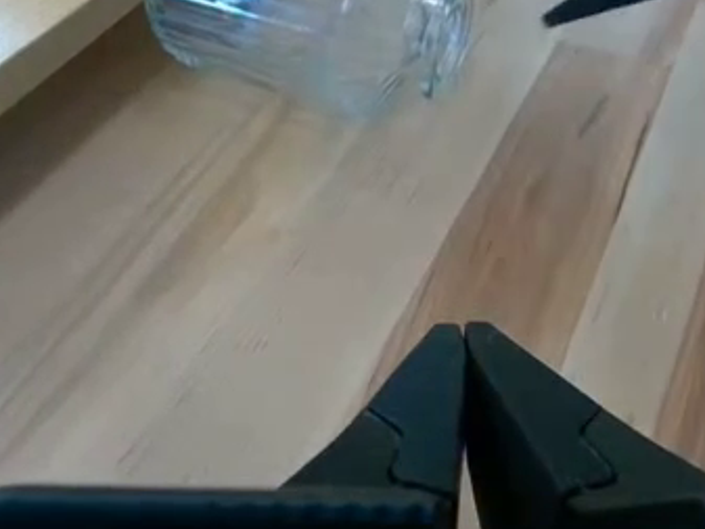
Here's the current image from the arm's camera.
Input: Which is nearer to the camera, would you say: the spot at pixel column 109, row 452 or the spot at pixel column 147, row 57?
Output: the spot at pixel column 109, row 452
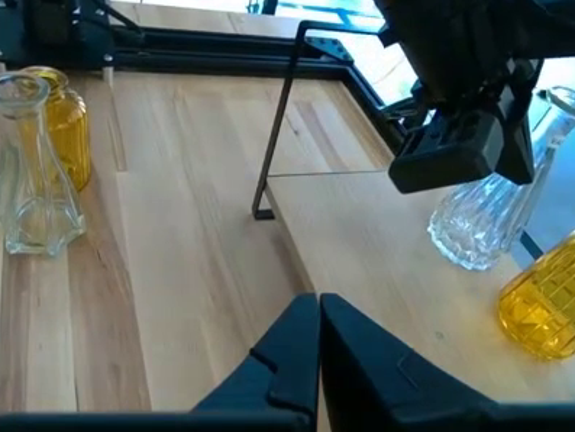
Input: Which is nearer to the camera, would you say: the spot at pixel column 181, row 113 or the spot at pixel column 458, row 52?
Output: the spot at pixel column 458, row 52
